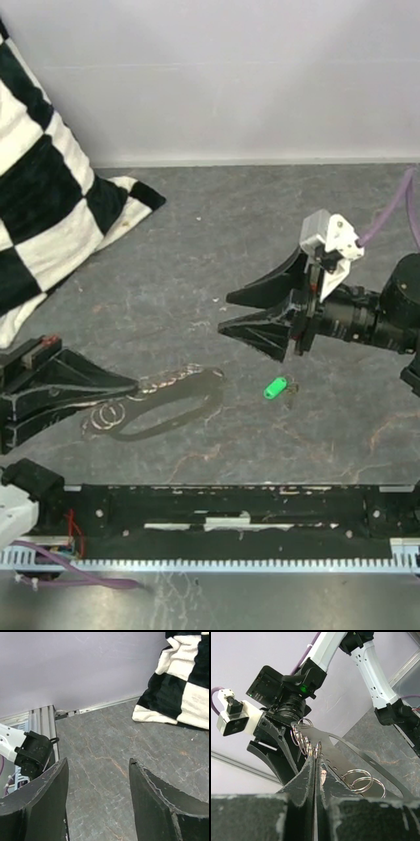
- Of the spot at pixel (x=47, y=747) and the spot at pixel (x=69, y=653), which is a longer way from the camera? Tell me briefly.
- That's the spot at pixel (x=69, y=653).
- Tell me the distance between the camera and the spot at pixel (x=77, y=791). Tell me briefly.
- Depth: 0.574 meters.
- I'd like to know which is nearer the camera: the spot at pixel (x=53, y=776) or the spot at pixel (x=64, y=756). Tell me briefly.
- It looks like the spot at pixel (x=53, y=776) is nearer.
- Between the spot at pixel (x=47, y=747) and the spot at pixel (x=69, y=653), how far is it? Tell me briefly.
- About 0.345 meters, straight-line.
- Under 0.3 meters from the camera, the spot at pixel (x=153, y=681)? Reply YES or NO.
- NO.
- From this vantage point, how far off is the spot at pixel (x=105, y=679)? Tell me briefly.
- About 0.803 meters.
